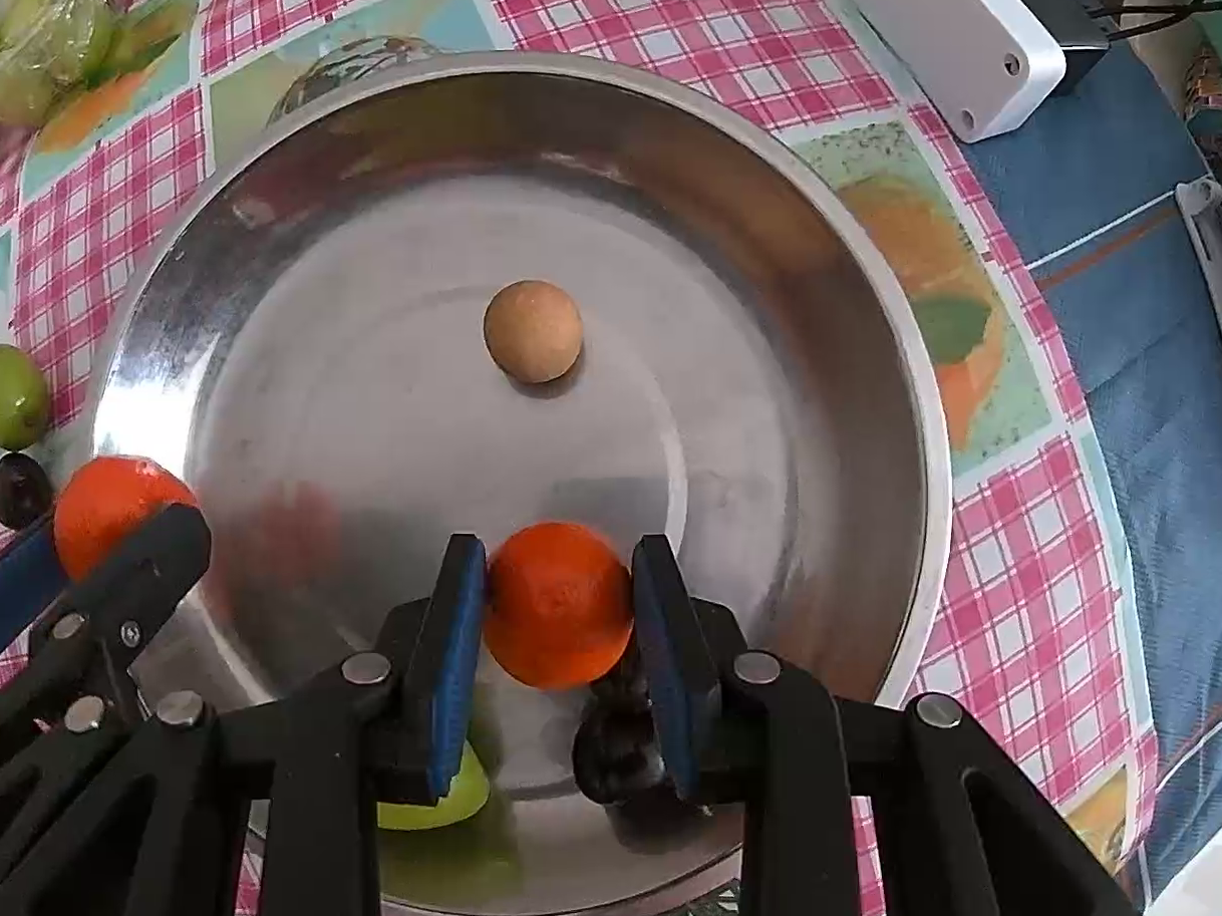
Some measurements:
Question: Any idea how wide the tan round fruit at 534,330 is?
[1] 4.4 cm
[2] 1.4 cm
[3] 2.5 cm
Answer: [3] 2.5 cm

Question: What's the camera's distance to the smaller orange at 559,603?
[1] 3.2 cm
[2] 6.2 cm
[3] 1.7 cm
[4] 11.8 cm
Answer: [4] 11.8 cm

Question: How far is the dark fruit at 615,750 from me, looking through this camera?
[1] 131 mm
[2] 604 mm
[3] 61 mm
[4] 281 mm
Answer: [1] 131 mm

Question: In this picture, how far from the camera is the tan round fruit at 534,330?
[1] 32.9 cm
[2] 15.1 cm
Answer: [2] 15.1 cm

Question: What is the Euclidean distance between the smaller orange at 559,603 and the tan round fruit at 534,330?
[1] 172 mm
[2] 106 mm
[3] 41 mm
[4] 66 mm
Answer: [4] 66 mm

